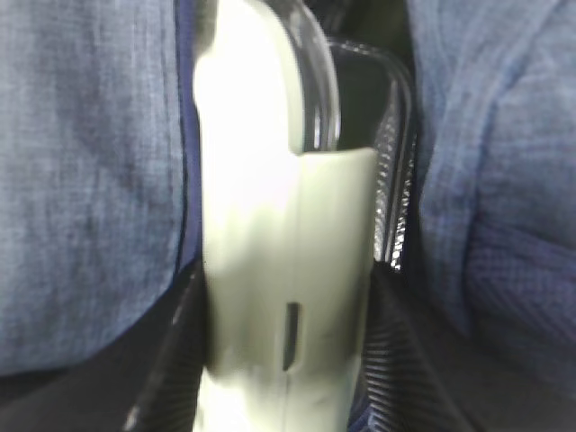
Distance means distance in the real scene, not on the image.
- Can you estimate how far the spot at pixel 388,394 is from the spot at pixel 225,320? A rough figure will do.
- 4 centimeters
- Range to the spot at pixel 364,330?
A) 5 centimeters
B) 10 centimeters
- B
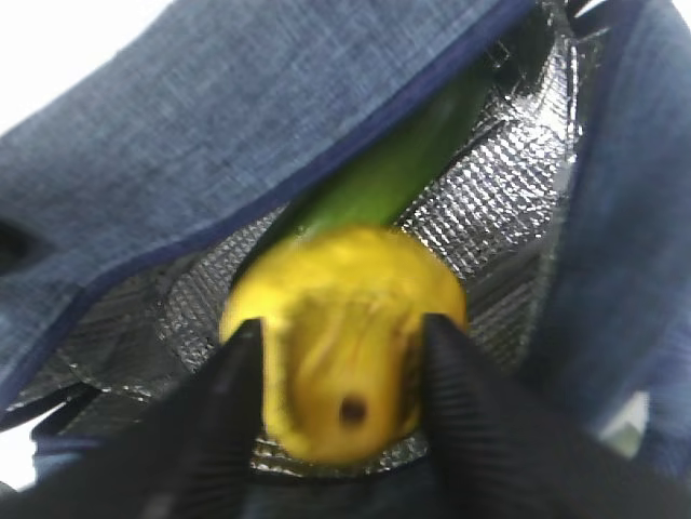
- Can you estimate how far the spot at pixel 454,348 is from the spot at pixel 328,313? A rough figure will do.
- 3 centimeters
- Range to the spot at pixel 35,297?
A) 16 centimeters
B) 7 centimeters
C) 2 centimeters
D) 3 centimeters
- A
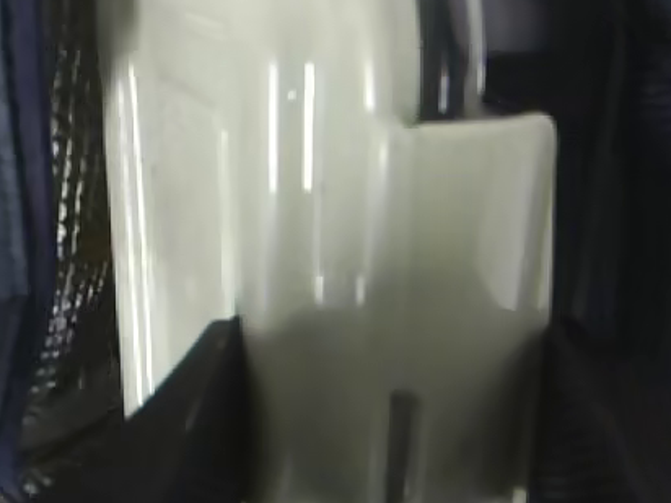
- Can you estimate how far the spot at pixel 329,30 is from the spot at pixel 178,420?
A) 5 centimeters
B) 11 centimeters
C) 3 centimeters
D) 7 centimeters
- A
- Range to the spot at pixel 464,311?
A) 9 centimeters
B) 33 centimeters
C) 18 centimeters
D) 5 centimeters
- A
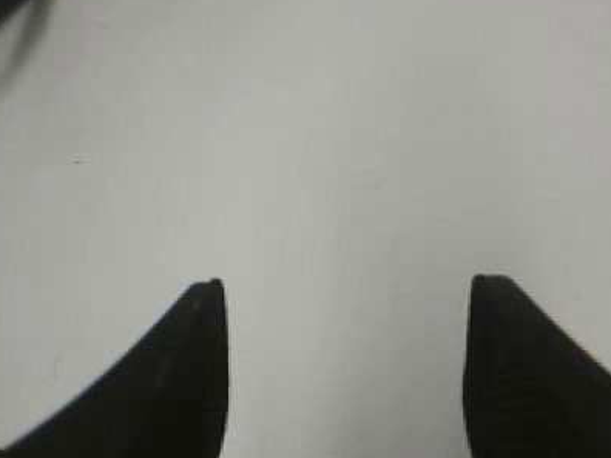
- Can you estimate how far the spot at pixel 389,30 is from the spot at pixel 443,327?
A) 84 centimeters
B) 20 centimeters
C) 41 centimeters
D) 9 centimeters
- B
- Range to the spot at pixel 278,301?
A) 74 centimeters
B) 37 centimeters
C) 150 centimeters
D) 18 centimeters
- B
